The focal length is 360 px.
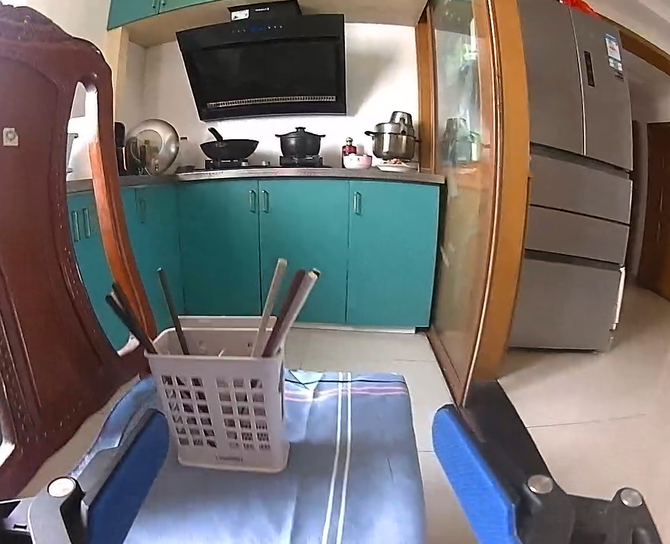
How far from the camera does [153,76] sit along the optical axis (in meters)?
2.04

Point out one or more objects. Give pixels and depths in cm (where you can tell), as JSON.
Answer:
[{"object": "black chopsticks", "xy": [173, 313]}, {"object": "grey fridge", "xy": [572, 184], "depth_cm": 150.4}]

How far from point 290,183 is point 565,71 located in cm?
157.7

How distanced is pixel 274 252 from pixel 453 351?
969mm

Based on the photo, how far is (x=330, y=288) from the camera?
182.5 cm

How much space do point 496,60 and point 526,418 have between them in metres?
1.28

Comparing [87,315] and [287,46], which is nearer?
[87,315]

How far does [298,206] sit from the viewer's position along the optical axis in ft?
5.67

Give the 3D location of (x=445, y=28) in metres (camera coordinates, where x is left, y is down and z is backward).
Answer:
(-0.593, -1.281, -1.516)

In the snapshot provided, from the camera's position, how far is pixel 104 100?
44.3 centimetres

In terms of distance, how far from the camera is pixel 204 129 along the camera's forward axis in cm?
212.0

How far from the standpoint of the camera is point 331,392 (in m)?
0.54

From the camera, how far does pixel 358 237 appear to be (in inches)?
69.21

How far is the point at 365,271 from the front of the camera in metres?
1.80

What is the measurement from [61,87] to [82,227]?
816 mm

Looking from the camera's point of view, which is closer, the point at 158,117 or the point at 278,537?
the point at 278,537

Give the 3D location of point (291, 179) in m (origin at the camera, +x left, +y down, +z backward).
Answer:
(0.201, -0.448, -1.701)

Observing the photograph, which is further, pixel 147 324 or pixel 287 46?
pixel 287 46
